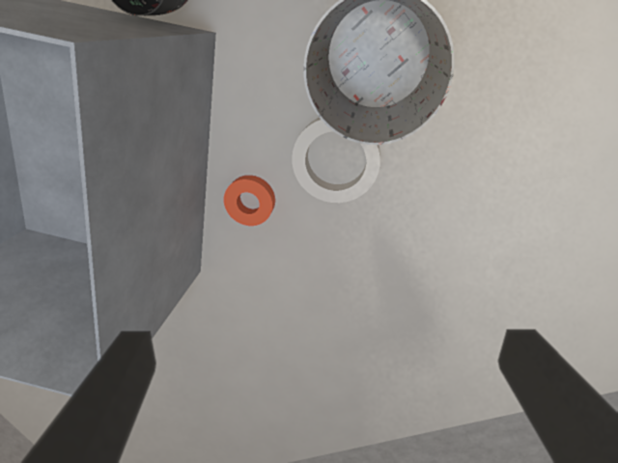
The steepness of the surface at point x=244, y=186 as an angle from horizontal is 0°.
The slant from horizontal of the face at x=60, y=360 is 90°.
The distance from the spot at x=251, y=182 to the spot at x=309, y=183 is 0.079 meters.
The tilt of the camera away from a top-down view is 28°.
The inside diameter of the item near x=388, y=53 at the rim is 0.114 meters.
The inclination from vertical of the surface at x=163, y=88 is 0°.
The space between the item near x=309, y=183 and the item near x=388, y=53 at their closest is 0.015 meters.
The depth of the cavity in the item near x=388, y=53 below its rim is 0.159 meters.
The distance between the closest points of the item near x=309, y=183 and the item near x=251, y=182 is 0.046 meters.
